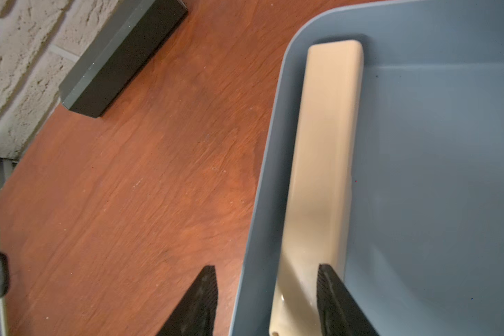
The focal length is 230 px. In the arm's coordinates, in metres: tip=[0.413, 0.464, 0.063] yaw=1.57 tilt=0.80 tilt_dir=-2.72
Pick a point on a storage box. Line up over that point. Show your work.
Storage box: pixel (486, 177)
Spot straight below the gripper: (284, 274)
Gap right in the picture ≈ 0.091 m
Gap up in the picture ≈ 0.041 m
Picture right, in the arm's axes = (cos(yaw), sin(yaw)) = (cos(1.57), sin(1.57)) = (0.001, 1.000)
Picture up, in the arm's axes = (-sin(yaw), cos(yaw)) = (-1.000, 0.001)
Move = gap right × picture right + gap up × picture up = 0.091 × (0.001, 1.000) + 0.041 × (-1.000, 0.001) = (-0.041, 0.091) m
Goal = tip + move = (0.413, 0.464) + (-0.041, 0.091) = (0.372, 0.555) m
Distance to move = √((-0.041)² + 0.091²) = 0.100 m
Already lined up (within 0.02 m)? 0.100 ≥ 0.02, so no
